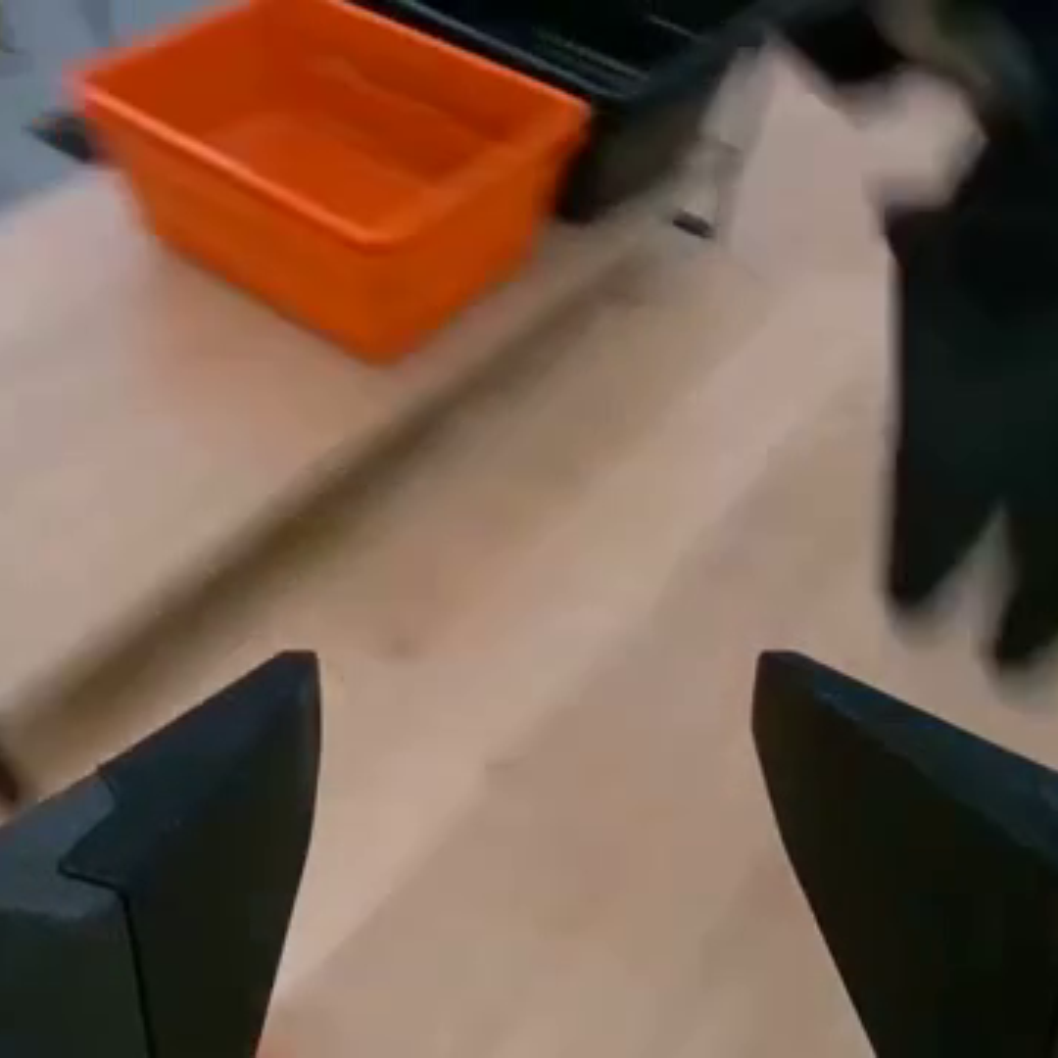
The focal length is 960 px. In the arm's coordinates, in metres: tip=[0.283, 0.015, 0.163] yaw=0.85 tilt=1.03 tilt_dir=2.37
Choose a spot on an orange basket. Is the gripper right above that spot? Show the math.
Orange basket: at (336, 163)
Spot straight below the gripper: (439, 1042)
Error right in the picture ≈ -0.049 m
Error up in the picture ≈ 0.328 m
Picture right, in the arm's axes = (cos(yaw), sin(yaw)) = (cos(0.85), sin(0.85)) = (0.660, 0.751)
Picture up, in the arm's axes = (-sin(yaw), cos(yaw)) = (-0.751, 0.660)
Move = error right · picture right + error up · picture up = -0.049 · (0.660, 0.751) + 0.328 · (-0.751, 0.660) = (-0.279, 0.180) m
Goal = tip + move = (0.283, 0.015) + (-0.279, 0.180) = (0.004, 0.195) m
Distance to move = √((-0.279)² + 0.180²) = 0.332 m
Lined up (within 0.02 m)? 0.332 ≥ 0.02, so no
